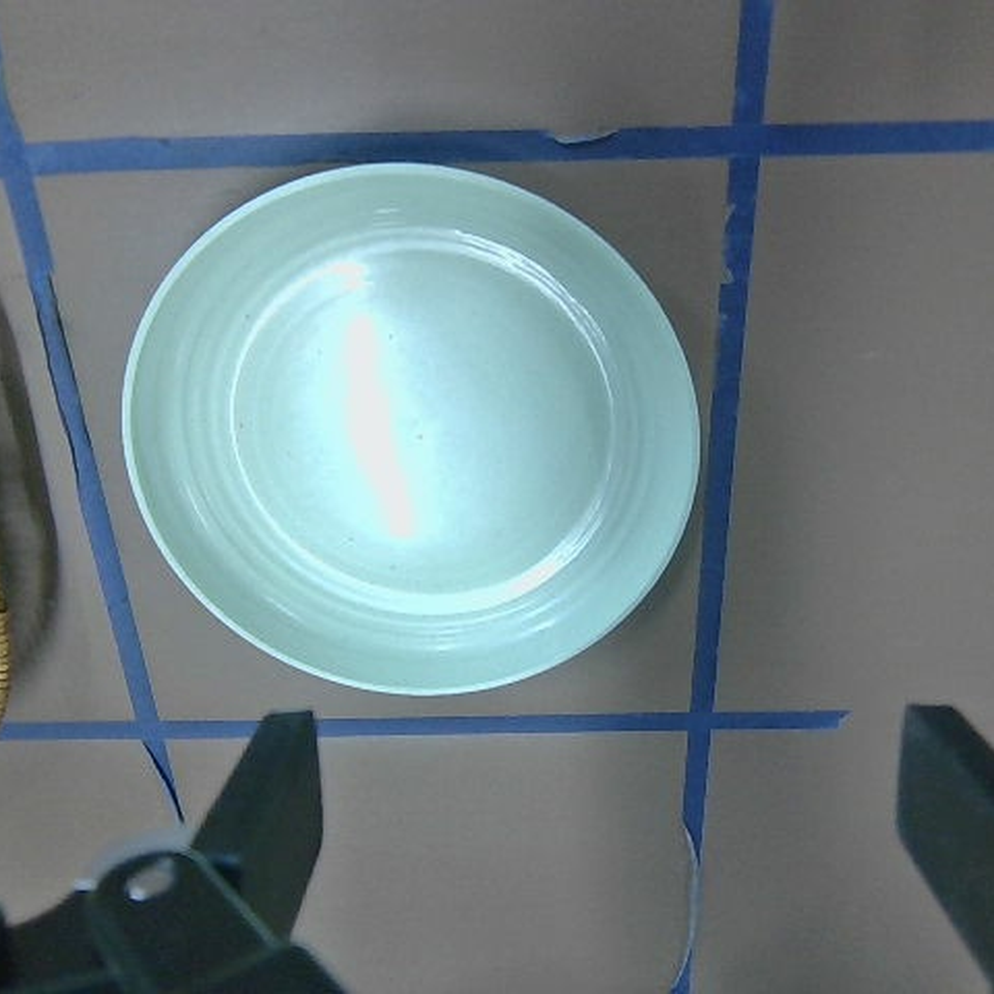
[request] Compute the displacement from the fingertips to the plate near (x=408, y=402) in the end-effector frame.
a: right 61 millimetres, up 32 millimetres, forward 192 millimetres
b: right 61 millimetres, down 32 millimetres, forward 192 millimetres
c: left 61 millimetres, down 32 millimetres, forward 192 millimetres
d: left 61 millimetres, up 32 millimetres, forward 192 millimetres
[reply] d
